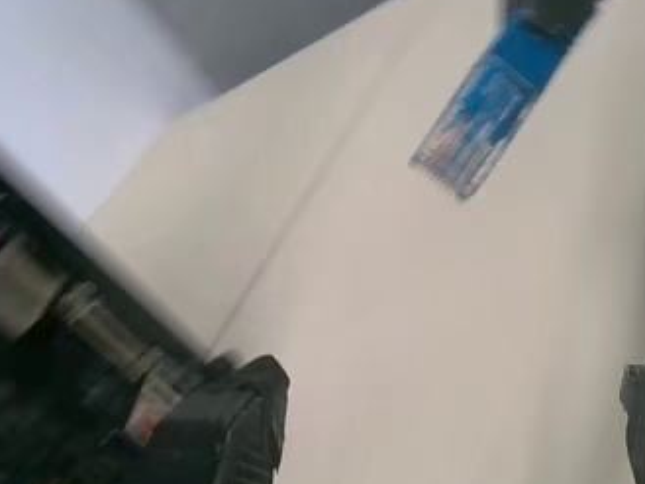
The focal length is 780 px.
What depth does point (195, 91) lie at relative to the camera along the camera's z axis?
0.866 m

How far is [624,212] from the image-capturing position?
0.241 meters

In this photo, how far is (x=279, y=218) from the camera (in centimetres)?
44.9

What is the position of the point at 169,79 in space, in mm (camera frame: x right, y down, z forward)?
(-158, -168, 849)

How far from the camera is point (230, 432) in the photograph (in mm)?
76

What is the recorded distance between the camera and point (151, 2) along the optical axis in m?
0.833

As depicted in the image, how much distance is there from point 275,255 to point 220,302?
39mm

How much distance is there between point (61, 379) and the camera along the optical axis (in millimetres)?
246

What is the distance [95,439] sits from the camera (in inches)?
9.75

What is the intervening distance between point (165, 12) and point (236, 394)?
2.640 feet

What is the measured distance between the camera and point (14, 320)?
0.241 meters

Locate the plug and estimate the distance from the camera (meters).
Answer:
[475, 116], 0.135 meters

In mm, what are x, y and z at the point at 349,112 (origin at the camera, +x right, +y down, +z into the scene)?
(18, -81, 504)

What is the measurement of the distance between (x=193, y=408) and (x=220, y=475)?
0.54 inches
